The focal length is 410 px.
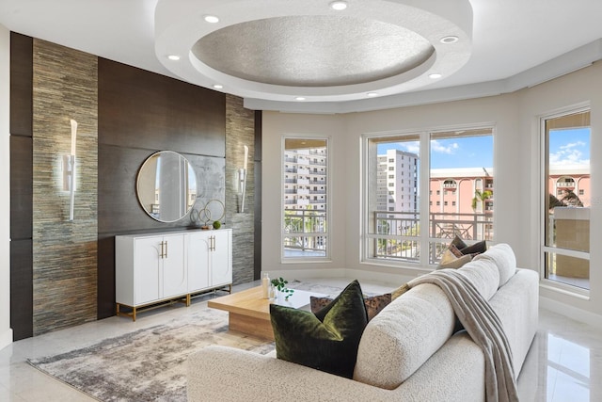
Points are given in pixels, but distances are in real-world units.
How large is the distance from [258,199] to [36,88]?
10.8 ft

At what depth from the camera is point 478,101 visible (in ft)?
18.4

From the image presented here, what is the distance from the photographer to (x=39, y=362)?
3.19 m

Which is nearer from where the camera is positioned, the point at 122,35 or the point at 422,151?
the point at 122,35

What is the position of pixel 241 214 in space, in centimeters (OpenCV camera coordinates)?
(-89, 20, 615)

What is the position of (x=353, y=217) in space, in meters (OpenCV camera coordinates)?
(0.83, 0.27, 6.58)

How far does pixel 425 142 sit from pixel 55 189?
15.5 feet

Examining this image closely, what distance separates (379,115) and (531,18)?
9.90 ft

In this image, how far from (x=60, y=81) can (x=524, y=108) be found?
529 centimetres

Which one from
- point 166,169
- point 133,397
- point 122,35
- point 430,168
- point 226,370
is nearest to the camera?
point 226,370

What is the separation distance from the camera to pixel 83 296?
4227 millimetres

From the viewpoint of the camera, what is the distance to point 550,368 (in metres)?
3.10

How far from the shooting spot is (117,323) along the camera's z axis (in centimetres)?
422

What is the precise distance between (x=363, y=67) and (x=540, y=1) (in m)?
1.75

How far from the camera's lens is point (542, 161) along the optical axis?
16.5 feet

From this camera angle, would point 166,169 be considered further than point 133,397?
Yes

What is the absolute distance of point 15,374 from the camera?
300cm

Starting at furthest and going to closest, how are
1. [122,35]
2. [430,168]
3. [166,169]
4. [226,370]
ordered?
[430,168], [166,169], [122,35], [226,370]

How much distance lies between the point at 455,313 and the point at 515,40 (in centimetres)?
315

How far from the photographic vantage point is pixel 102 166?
4.41m

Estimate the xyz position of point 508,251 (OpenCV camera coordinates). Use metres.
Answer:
(1.76, 0.43, 3.51)

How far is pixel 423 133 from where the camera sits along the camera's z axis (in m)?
6.06

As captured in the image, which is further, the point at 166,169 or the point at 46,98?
the point at 166,169
